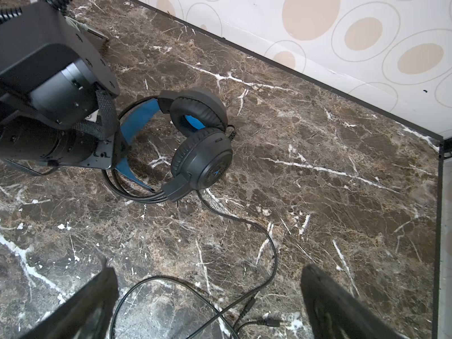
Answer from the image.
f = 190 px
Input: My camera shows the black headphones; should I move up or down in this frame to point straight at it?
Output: up
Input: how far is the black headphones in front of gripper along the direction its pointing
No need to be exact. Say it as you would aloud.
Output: eight inches
